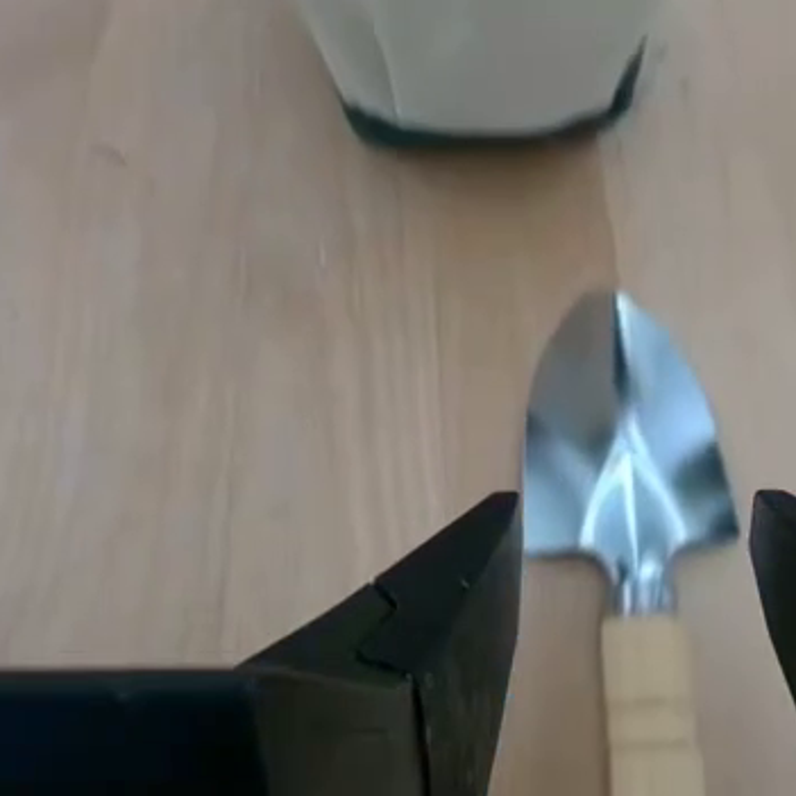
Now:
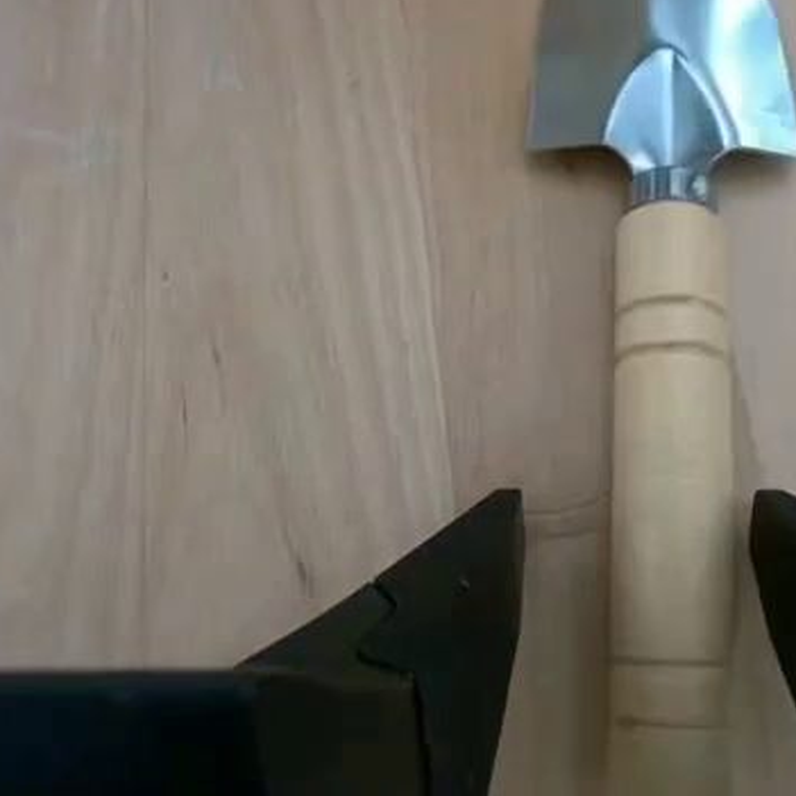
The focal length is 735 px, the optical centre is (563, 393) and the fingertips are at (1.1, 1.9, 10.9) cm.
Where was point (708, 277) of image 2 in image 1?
[677, 677]
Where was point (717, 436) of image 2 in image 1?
out of view
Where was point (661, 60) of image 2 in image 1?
[622, 462]
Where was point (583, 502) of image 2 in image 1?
out of view
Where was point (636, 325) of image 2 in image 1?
[625, 724]
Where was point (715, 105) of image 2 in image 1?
[668, 502]
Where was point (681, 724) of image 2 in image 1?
out of view
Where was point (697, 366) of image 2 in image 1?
[677, 763]
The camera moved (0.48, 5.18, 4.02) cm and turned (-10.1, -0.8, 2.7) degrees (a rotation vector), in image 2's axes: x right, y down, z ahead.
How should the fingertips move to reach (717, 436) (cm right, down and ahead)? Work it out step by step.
Same point in image 1: out of view, so can't triangulate
Depth ≈ 10.7 cm
Right of the camera = (x − centre x) × depth ÷ focal length = (717 − 563) × 10.7 ÷ 735 = 2.2 cm
Down from the camera = (y − centre y) × depth ÷ focal length = (436 − 393) × 10.7 ÷ 735 = 0.6 cm
From the fingertips = (right, down, depth) − fingertips = (2.2, 0.6, 10.7) − (1.1, 1.9, 10.9) = (1.1, -1.3, -0.2) cm
Between the fingers? maybe
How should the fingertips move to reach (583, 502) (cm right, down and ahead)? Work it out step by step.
Same point in image 1: out of view, so can't triangulate
Depth ≈ 11.2 cm
Right of the camera = (x − centre x) × depth ÷ focal length = (583 − 563) × 11.2 ÷ 735 = 0.3 cm
Down from the camera = (y − centre y) × depth ÷ focal length = (502 − 393) × 11.2 ÷ 735 = 1.7 cm
From the fingertips = (right, down, depth) − fingertips = (0.3, 1.7, 11.2) − (1.1, 1.9, 10.9) = (-0.8, -0.2, 0.3) cm
Between the fingers? yes
